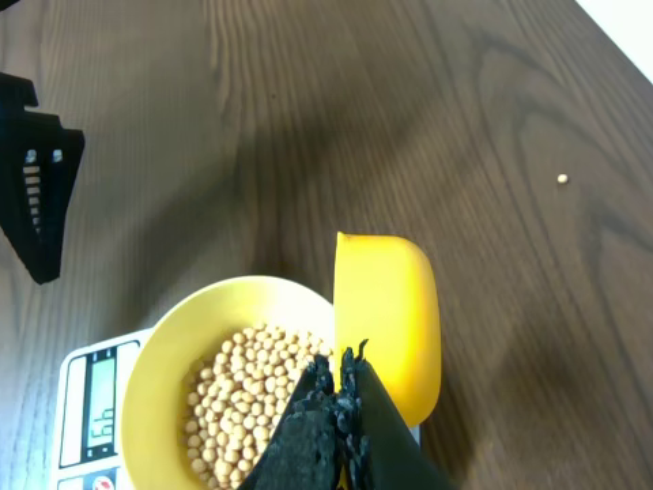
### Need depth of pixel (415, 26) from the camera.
0.429m

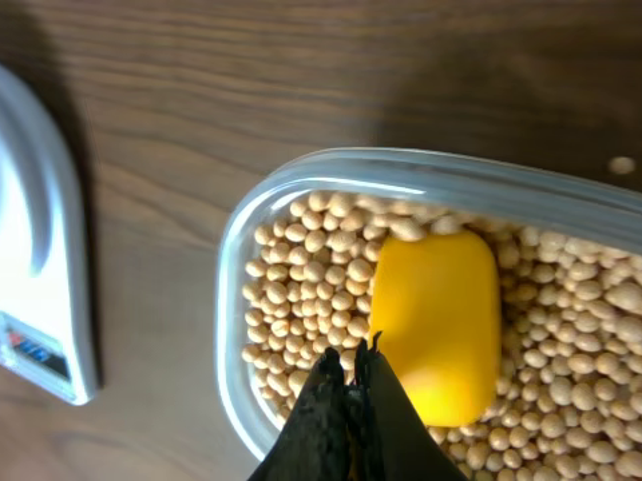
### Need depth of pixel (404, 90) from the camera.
0.170m

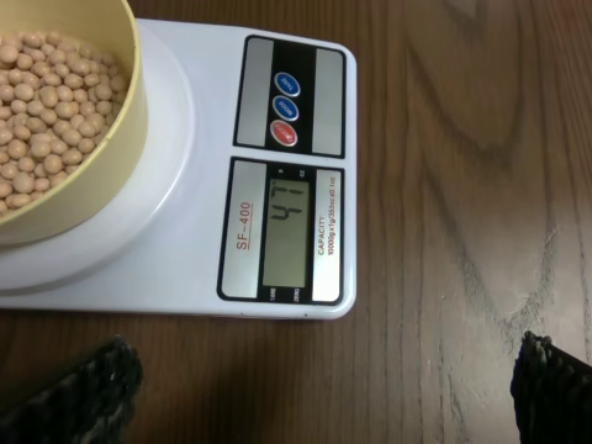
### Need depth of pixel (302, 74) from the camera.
0.216m

